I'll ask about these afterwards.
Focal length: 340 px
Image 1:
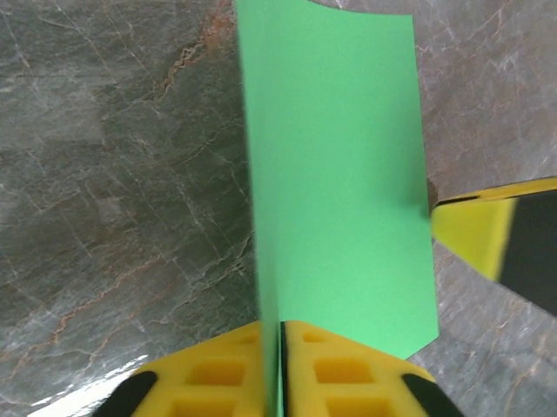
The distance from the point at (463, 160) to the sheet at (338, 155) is 10 cm.
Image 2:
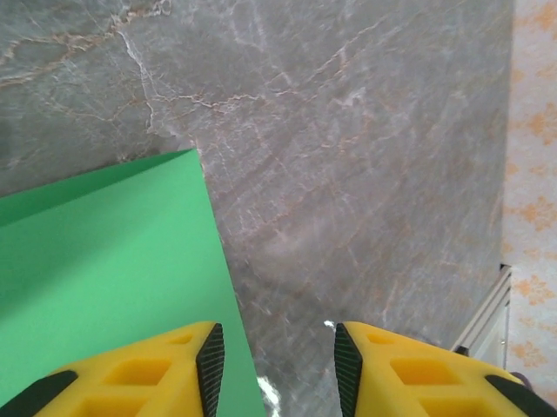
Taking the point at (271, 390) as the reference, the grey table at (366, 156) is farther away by 3 cm.
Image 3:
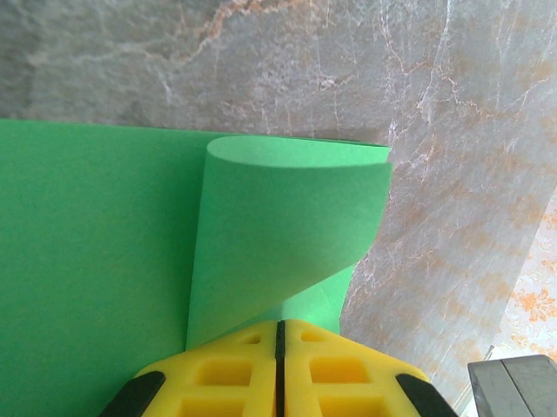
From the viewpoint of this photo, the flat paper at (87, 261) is 5 cm away.
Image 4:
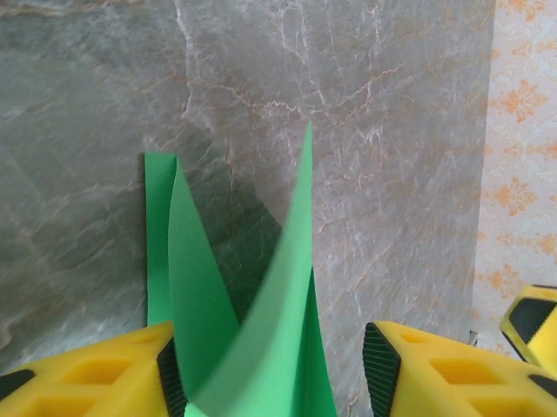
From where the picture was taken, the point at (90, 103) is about 10 cm away.
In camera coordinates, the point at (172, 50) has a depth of 11 cm.
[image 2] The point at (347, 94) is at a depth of 23 cm.
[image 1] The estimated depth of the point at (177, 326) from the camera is 13 cm.
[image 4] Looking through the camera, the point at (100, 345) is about 7 cm away.
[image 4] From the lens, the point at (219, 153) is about 13 cm away.
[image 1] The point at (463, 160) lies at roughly 21 cm from the camera.
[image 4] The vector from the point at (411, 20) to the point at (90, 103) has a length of 25 cm.
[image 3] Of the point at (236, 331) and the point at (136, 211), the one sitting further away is the point at (236, 331).
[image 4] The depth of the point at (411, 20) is 26 cm.
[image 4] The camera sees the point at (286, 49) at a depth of 16 cm.
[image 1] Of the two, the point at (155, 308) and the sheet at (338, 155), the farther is the sheet at (338, 155).
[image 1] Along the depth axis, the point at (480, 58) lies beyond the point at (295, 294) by 6 cm.
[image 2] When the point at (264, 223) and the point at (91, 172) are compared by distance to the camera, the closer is the point at (91, 172).
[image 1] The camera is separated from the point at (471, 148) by 22 cm.
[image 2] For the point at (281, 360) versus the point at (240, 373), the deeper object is the point at (281, 360).
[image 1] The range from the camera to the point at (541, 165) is 27 cm.
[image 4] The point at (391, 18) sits 23 cm from the camera.
